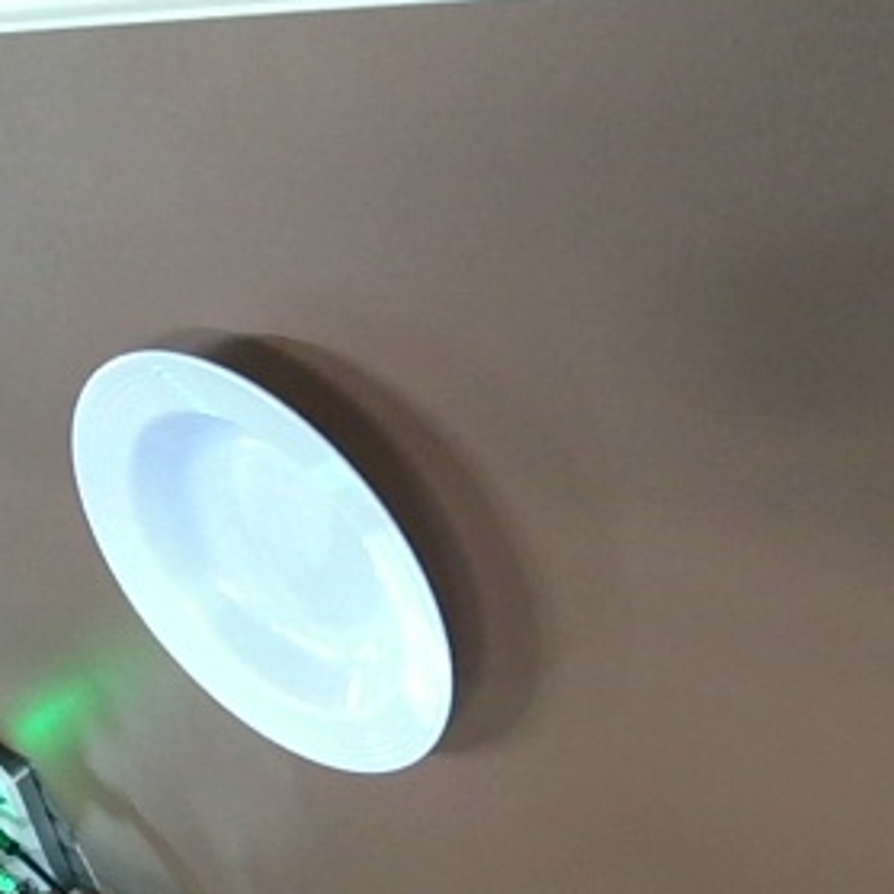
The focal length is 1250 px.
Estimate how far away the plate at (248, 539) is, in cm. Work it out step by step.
Real size ≈ 21.4 cm
Edges: (87, 387), (436, 736)
Apparent size = √((436 - 87)² + (736 - 387)²) = 494 px
Depth = focal length × real size / apparent size = 1250 × 21.4 / 494 = 54.1 cm
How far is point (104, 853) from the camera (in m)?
1.005
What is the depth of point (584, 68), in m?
0.358
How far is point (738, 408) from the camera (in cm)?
39.5
